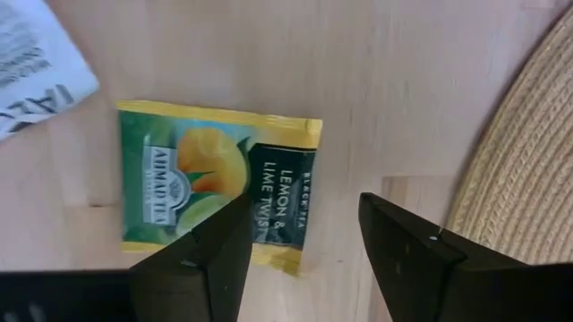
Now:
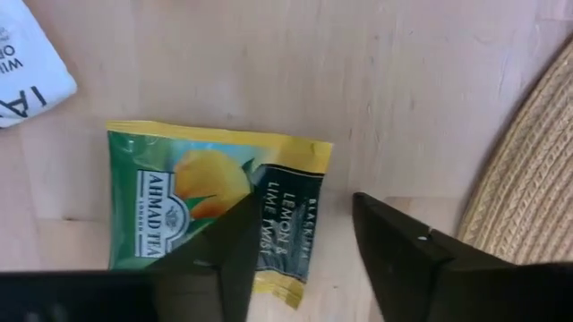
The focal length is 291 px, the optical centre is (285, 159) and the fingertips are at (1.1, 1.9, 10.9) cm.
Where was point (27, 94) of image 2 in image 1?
[54, 92]
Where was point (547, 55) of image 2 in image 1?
[532, 40]
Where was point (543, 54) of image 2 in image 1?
[528, 40]
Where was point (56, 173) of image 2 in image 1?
[81, 161]
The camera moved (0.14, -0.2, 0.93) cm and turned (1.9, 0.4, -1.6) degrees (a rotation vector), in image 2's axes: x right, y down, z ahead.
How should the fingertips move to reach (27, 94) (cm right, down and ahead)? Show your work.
Same point in image 1: (54, 92)
Lens distortion: small
Corrected for the turn = (54, 92) rotated by (-1.9, -0.4, 1.6) degrees = (54, 95)
Shift in x = 54 - 27 = 27 px
Pixels from centre = 54 - 285 = -231 px
Depth = (focal length * move right - pixels from centre * move ahead) / shift = (291 * 0.14 - (-231) * 0.93) / 27 = (40.74 - (-214.83)) / 27 = 255.57 / 27 = 9.5 cm
Right of the camera = (x - centre x) * depth / focal length = (27 - 285) * 9.5 / 291 = -8.4 cm
Down from the camera = (y - centre y) * depth / focal length = (94 - 159) * 9.5 / 291 = -2.1 cm
Offset = (right, down, depth) - fingertips = (-8.4, -2.1, 9.5) - (1.1, 1.9, 10.9) = (-9.5, -4.0, -1.4) cm
Between the fingers? no
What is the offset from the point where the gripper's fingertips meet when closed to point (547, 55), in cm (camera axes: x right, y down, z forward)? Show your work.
Same point in image 1: (532, 40)
Lens distortion: small
Corrected for the turn = (532, 40) rotated by (-1.9, -0.4, 1.6) degrees = (529, 59)
Shift in x = 529 - 547 = -18 px
Pixels from centre = 529 - 285 = 244 px
Depth = (focal length * move right - pixels from centre * move ahead) / shift = (291 * 0.14 - 244 * 0.93) / (-18) = (40.74 - 226.92) / (-18) = -186.18 / (-18) = 10.3 cm
Right of the camera = (x - centre x) * depth / focal length = (547 - 285) * 10.3 / 291 = 9.3 cm
Down from the camera = (y - centre y) * depth / focal length = (55 - 159) * 10.3 / 291 = -3.7 cm
Offset = (right, down, depth) - fingertips = (9.3, -3.7, 10.3) - (1.1, 1.9, 10.9) = (8.2, -5.6, -0.6) cm
Between the fingers? no
